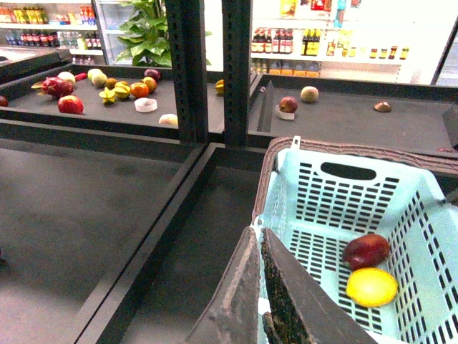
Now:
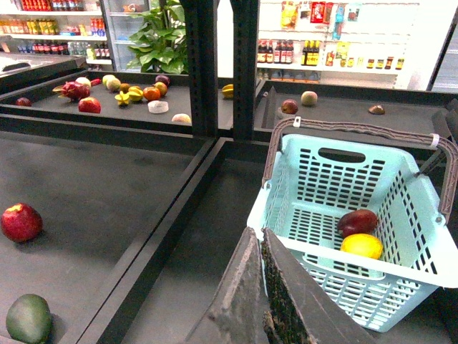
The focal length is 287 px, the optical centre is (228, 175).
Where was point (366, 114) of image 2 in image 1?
[372, 111]
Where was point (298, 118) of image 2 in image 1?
[297, 138]
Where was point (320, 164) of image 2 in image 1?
[322, 181]
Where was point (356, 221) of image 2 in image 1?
[364, 250]
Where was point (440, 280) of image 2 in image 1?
out of view
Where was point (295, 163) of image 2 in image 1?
[293, 179]
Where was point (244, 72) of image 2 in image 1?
[235, 69]
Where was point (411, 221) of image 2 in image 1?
[436, 262]
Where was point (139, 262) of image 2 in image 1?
[106, 310]
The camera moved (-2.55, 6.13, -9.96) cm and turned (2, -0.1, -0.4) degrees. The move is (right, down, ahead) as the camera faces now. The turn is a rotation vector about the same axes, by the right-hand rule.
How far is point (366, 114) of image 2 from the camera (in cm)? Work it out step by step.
Match in image 1: (372, 111)
Lens distortion: small
With the camera's turn undone = (372, 111) rotated by (-2, 0.1, 0.4) degrees = (372, 122)
Disparity in y = 122 - 114 = 8 px, too small to triangulate
Depth by eye ≈ 139.1 cm
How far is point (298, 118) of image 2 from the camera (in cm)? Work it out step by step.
Match in image 1: (297, 138)
Lens distortion: small
With the camera's turn undone = (297, 138) rotated by (-2, 0.1, 0.4) degrees = (297, 149)
Disparity in y = 149 - 118 = 31 px
Pixels from centre = 149 - 175 = -26 px
Depth = (focal length · move down - pixels from centre · move ahead) / disparity = (287 · 6.13 - (-26) · (-9.96)) / 31 = (1759.31 - 258.96) / 31 = 1500.35 / 31 = 48.4 cm
